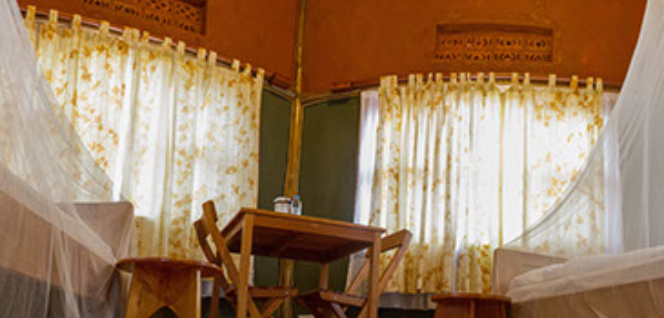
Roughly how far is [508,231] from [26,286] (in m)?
4.30

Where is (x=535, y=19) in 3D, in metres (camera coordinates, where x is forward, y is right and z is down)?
(7.45, 1.56, -1.07)

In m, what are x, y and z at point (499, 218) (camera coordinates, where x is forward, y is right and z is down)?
(6.92, 1.18, 0.43)

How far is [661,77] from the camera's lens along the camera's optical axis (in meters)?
4.33

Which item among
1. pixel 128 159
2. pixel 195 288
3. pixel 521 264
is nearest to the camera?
pixel 195 288

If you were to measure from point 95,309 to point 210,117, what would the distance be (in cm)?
306

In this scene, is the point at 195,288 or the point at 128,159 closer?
the point at 195,288

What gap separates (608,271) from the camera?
4.18 metres

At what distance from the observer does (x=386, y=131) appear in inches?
289

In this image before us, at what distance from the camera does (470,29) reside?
7.60 metres

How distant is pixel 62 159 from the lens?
12.4 feet

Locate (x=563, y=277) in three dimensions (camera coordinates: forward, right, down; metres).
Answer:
(4.72, 1.11, 0.57)

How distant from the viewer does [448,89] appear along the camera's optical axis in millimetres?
7288

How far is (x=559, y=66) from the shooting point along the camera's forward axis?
24.0ft

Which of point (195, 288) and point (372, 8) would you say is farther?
point (372, 8)

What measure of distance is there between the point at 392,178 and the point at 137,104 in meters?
1.85

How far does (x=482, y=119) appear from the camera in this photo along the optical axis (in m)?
7.15

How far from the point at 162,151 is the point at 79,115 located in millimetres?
605

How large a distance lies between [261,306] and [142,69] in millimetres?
1886

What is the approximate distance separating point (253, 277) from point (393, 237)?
1858 mm

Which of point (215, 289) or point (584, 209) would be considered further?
point (215, 289)

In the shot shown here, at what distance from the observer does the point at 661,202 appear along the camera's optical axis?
13.5 ft

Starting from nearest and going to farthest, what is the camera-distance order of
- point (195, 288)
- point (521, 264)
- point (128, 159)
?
1. point (195, 288)
2. point (521, 264)
3. point (128, 159)
